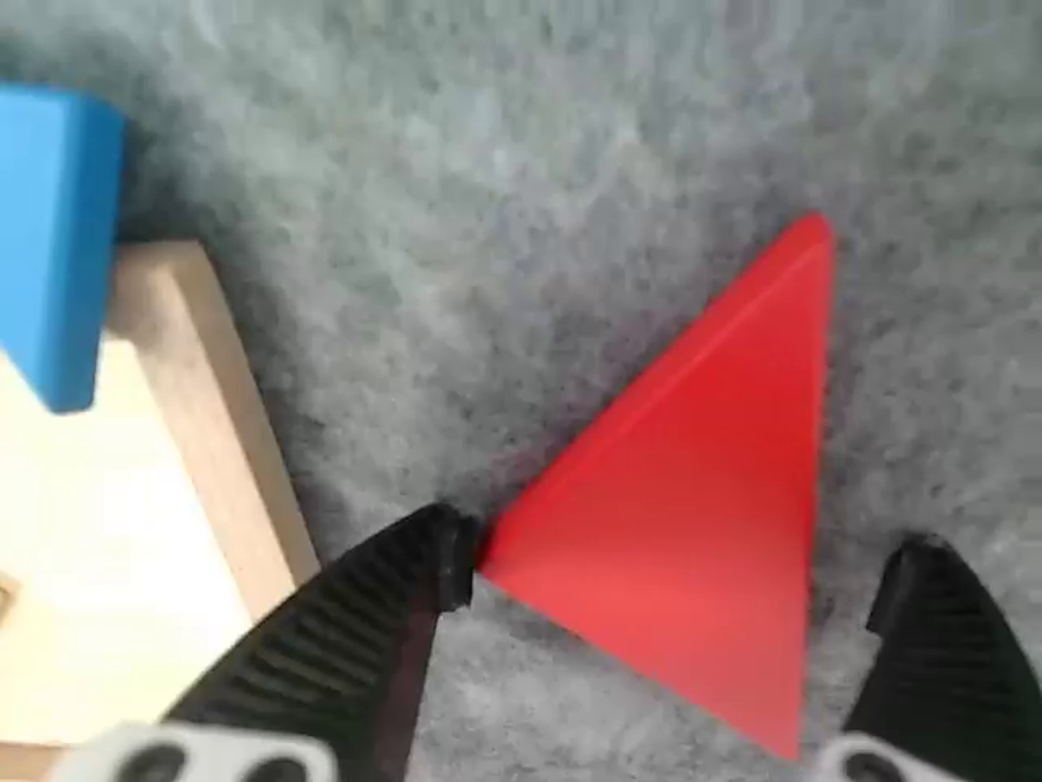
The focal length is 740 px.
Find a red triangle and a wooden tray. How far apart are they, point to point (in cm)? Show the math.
Red triangle: at (702, 540), depth: about 10.4 cm
Wooden tray: at (204, 408), depth: about 9.8 cm
Gap in the image plane: about 7.0 cm
Depth gap = 10.4 - 9.8 = 0.6 cm
Distance = sqrt(gap in the image plane^2 + depth gap^2) = sqrt(7.0^2 + 0.6^2) = 7.0 cm
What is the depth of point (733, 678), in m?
0.122
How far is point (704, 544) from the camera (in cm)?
10.4
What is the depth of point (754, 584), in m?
0.108
